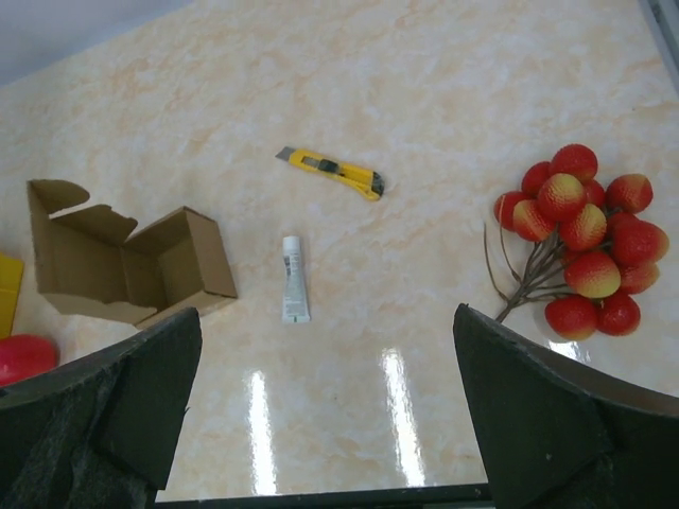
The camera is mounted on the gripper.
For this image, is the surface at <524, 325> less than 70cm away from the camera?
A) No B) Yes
B
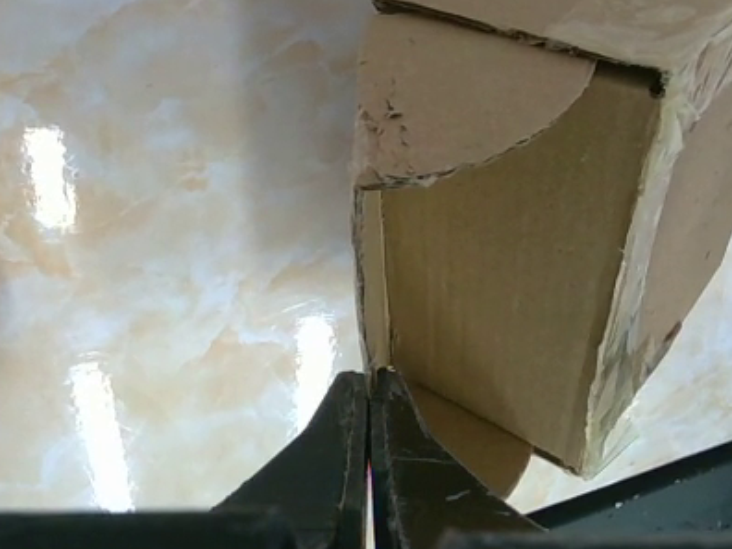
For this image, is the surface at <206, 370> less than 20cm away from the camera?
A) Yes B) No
B
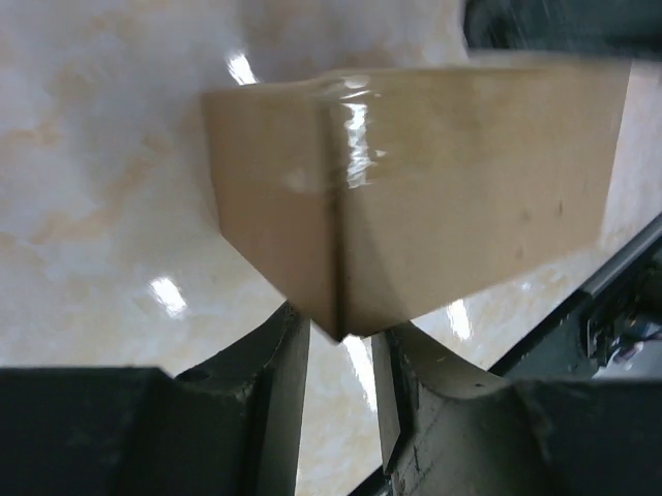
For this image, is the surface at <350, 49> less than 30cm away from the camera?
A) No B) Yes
B
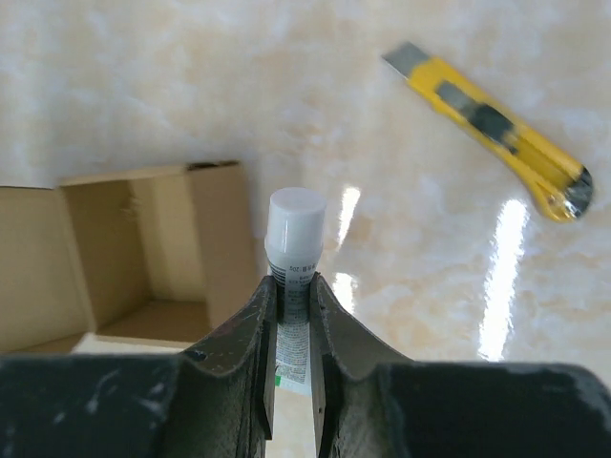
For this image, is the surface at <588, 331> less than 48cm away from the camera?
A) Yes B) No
A
